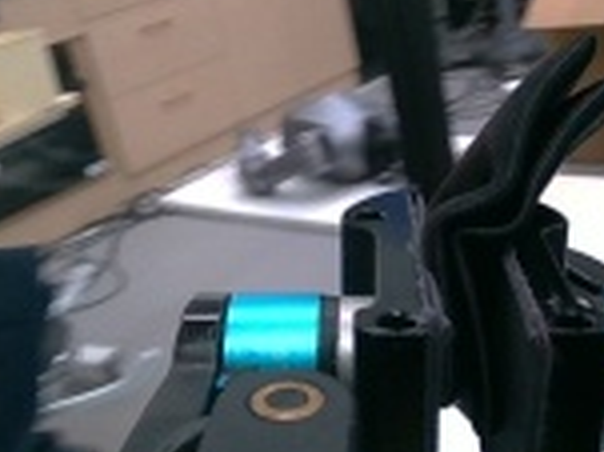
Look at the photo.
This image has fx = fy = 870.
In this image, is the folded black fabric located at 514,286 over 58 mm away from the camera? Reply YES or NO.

YES

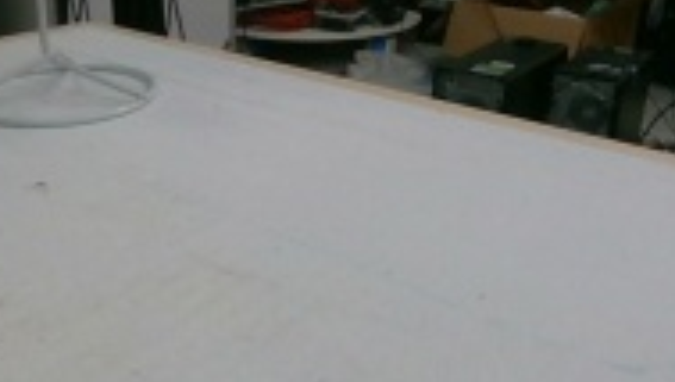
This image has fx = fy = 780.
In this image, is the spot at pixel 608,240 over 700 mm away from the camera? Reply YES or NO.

NO

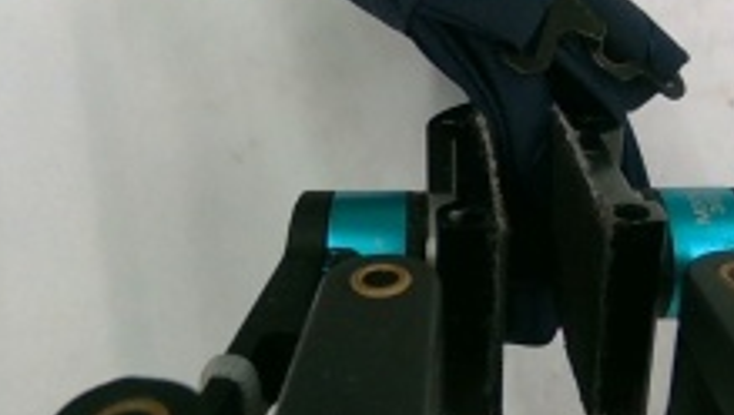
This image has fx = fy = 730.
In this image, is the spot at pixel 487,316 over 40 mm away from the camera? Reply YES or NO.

YES

